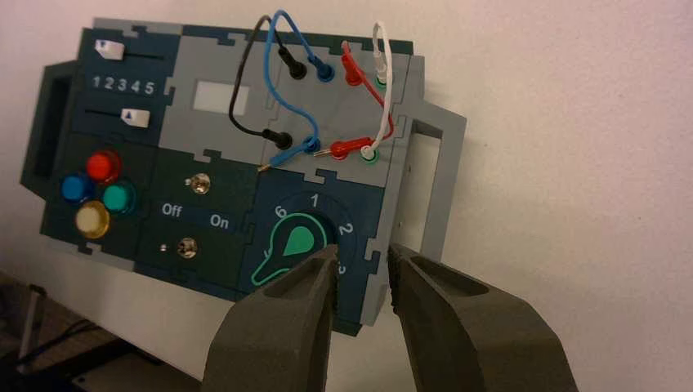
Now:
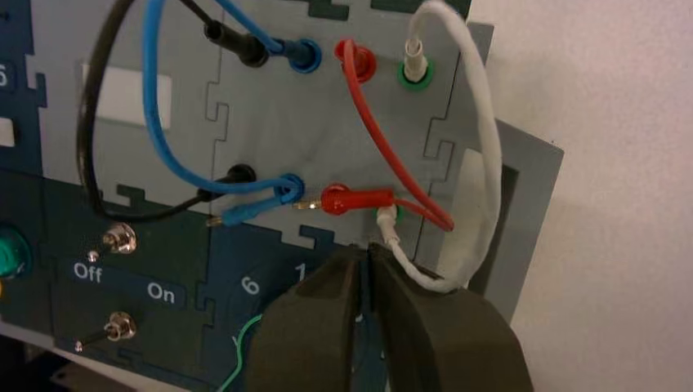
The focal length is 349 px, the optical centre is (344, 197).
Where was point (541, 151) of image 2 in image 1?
[453, 117]
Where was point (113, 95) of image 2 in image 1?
[212, 97]
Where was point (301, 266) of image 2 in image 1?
[315, 196]
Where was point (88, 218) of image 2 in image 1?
[181, 172]
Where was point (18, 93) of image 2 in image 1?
[156, 98]
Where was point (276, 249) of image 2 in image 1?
[300, 185]
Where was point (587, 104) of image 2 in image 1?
[505, 121]
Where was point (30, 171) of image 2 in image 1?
[151, 143]
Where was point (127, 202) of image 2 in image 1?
[208, 160]
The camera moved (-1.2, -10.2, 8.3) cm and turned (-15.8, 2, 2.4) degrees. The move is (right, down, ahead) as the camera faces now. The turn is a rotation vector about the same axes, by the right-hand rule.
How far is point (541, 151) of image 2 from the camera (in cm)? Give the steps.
Same point in image 1: (453, 117)
Lens distortion: small
With the camera's turn undone = (453, 117) rotated by (15.8, -2, -2.4) degrees = (445, 2)
Disparity in y = 2 - 151 = -149 px
Pixels from centre = 2 - 197 = -195 px
Depth = (focal length · move down - pixels from centre · move ahead) / disparity = (349 · (-10.2) - (-195) · 8.3) / (-149) = (-3559.8 - (-1618.5)) / (-149) = -1941.3 / (-149) = 13.0 cm
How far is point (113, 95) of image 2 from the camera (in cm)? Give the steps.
Same point in image 1: (212, 97)
Lens distortion: small
With the camera's turn undone = (212, 97) rotated by (15.8, -2, -2.4) degrees = (173, -15)
Disparity in y = -15 - 95 = -110 px
Pixels from centre = -15 - 197 = -212 px
Depth = (focal length · move down - pixels from centre · move ahead) / disparity = (349 · (-10.2) - (-212) · 8.3) / (-110) = (-3559.8 - (-1759.6)) / (-110) = -1800.2 / (-110) = 16.4 cm
